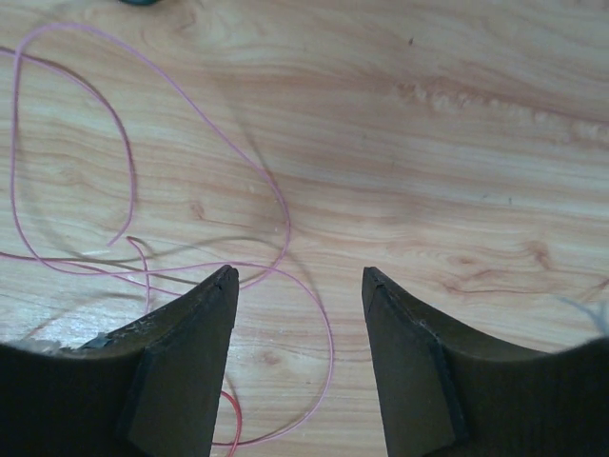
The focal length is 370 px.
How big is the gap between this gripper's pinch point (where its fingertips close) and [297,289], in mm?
29

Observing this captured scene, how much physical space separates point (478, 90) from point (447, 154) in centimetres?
2.8

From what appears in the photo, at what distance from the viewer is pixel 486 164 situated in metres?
0.160

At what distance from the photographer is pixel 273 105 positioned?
0.147 metres

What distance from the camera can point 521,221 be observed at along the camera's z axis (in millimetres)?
170

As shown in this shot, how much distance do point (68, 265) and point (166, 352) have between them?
126mm

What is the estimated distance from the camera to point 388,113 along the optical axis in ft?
0.495

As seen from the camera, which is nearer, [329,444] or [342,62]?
[342,62]

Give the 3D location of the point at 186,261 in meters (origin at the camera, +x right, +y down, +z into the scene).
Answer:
(-0.053, 0.016, 0.168)

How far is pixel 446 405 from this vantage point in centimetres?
7.0

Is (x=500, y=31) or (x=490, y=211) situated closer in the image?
(x=500, y=31)

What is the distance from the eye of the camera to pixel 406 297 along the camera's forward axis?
0.362ft

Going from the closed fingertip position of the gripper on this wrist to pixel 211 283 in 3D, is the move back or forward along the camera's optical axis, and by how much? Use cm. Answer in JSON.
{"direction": "back", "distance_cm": 2.8}

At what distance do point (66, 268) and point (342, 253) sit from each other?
126mm

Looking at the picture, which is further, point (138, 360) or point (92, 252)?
point (92, 252)

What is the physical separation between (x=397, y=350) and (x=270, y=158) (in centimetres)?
9.1

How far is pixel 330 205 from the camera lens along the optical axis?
163 millimetres

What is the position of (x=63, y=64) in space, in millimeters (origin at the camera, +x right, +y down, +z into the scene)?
(-90, -61, 139)

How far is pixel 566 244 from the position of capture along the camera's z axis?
175 mm

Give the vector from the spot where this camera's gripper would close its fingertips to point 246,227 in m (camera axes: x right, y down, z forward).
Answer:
(-0.018, -0.019, 0.015)

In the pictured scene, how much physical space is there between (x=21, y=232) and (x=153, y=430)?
0.455 feet

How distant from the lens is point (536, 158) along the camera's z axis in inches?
6.30

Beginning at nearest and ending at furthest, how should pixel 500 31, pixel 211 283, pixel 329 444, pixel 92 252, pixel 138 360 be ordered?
pixel 138 360
pixel 211 283
pixel 500 31
pixel 92 252
pixel 329 444

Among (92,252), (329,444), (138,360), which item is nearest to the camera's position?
(138,360)

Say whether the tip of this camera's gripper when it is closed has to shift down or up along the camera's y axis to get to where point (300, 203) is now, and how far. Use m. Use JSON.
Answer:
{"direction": "up", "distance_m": 0.029}

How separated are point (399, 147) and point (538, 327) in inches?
4.85

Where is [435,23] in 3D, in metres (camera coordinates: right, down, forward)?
(0.051, -0.078, 0.140)
